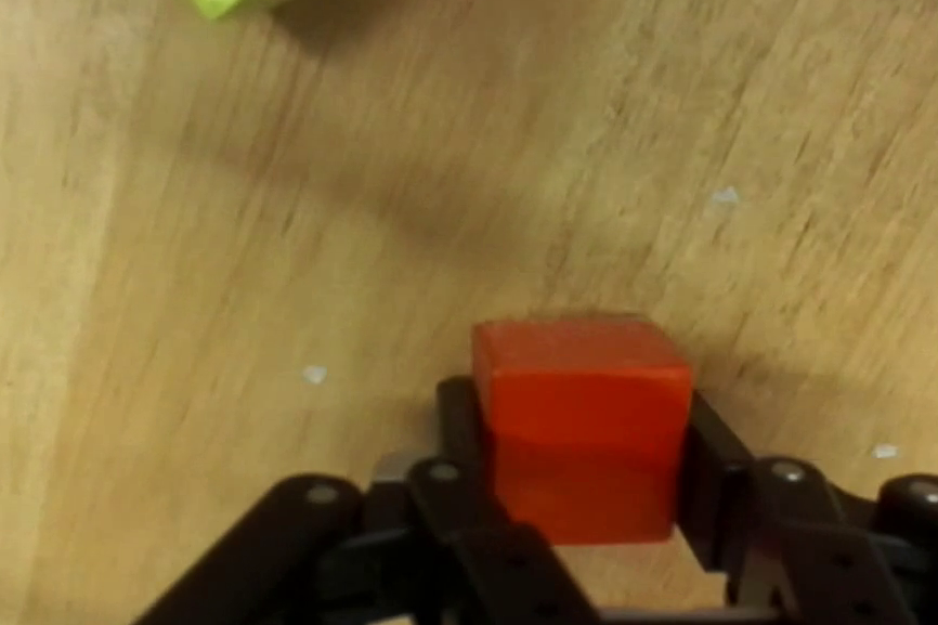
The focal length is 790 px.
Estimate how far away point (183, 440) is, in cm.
16.7
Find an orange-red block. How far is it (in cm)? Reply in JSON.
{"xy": [585, 377], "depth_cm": 13.6}
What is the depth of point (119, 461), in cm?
16.7
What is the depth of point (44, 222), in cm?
14.8
